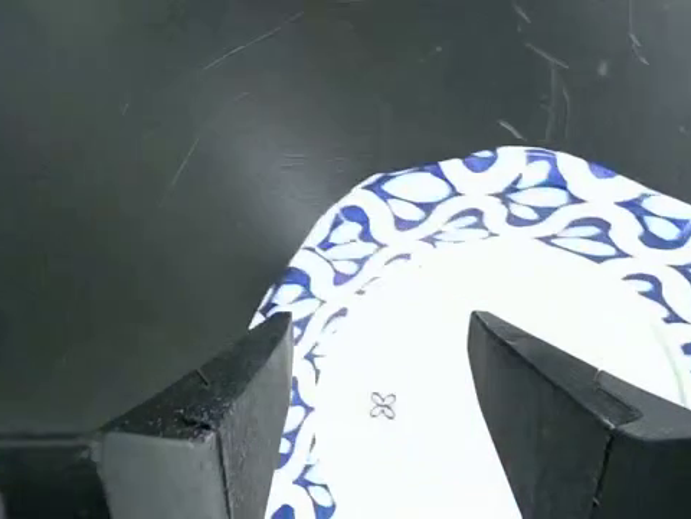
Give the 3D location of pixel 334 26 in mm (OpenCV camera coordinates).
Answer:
(-4, -94, 190)

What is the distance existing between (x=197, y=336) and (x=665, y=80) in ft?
0.70

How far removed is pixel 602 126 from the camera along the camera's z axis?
0.575ft

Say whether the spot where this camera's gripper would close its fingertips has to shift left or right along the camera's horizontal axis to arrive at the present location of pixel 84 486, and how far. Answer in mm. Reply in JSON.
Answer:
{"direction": "left", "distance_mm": 31}

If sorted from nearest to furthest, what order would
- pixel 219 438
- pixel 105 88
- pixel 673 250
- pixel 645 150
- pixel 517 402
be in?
pixel 219 438
pixel 517 402
pixel 673 250
pixel 645 150
pixel 105 88

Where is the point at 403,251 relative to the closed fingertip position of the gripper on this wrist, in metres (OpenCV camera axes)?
(0.009, -0.021, 0.051)

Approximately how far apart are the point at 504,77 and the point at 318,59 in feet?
0.24

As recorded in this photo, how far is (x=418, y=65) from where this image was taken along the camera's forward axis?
0.18 meters

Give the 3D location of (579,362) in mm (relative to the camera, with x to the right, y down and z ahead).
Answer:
(40, 17, 79)

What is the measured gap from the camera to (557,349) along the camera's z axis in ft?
0.28

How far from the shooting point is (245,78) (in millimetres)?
198

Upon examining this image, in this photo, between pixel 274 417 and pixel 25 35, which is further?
pixel 25 35

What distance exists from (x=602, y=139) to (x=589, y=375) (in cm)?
13.3

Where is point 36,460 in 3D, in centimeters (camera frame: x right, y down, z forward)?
(-2.3, 1.5, 3.6)

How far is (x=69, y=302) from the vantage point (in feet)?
0.72

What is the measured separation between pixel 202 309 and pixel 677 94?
206 mm

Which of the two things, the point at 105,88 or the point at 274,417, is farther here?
the point at 105,88

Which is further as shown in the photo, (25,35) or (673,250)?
(25,35)

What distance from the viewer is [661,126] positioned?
0.17 meters

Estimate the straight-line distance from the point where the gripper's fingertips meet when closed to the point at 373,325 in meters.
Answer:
0.06

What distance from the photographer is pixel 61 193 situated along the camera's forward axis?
217mm

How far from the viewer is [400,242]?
15.9 centimetres

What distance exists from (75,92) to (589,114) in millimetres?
220

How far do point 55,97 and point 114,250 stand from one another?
7.6 centimetres

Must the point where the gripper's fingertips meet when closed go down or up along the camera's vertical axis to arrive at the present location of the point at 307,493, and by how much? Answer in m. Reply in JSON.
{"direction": "down", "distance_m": 0.067}

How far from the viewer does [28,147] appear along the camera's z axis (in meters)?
0.22

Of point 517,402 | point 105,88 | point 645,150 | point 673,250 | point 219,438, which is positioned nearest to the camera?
point 219,438
